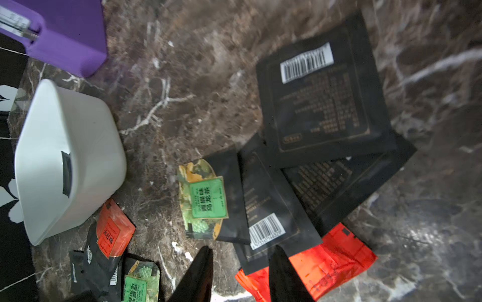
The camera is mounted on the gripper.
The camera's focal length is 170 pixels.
What's the forward offset of the black sachet at column 269, row 235 from the fingertips along the tool axis in cm? Format: JSON
Answer: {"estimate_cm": 3.6}
What's the camera's distance to the red sachet at column 332, row 263 in cm? Format: JSON
Answer: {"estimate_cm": 11.9}
In order to align with the black sachet at column 269, row 235, should the arm translate left or right? Format: JSON
Answer: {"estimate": "right"}
Lateral offset direction of the red sachet at column 332, row 263 relative to the TCP: left or right? Format: JSON
Answer: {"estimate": "right"}
